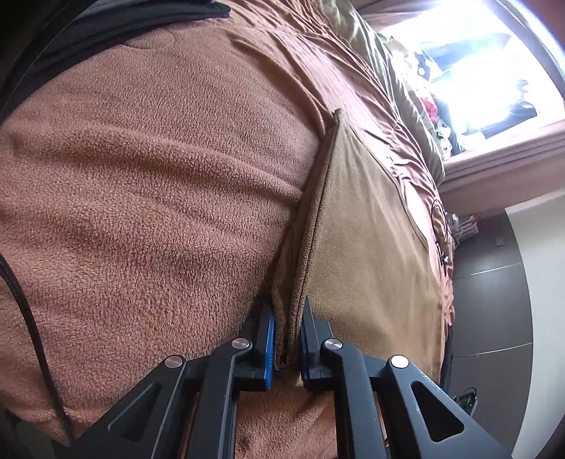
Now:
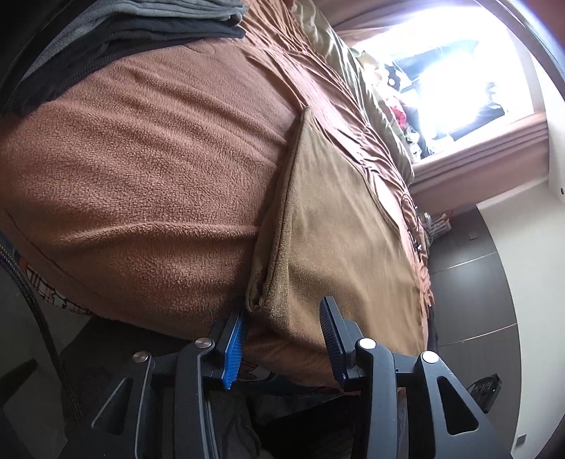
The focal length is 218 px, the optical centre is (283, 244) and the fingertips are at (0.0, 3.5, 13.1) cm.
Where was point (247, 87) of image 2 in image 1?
[219, 87]
